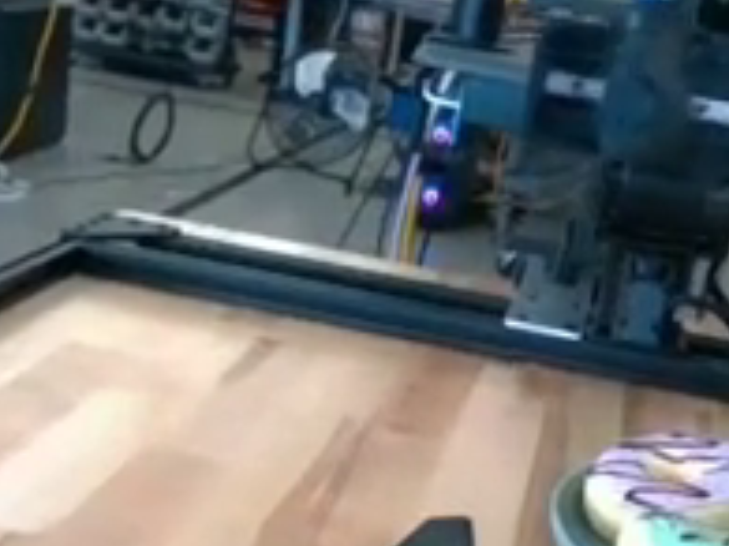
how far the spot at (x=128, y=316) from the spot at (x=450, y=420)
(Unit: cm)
approximately 21.8 cm
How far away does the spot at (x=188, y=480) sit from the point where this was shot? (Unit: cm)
approximately 53.6 cm
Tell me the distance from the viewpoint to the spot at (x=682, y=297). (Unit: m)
approximately 0.740 m
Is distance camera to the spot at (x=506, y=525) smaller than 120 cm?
yes
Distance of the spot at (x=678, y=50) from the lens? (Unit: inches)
approximately 21.8 in
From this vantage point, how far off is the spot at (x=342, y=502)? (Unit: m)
approximately 0.531 m
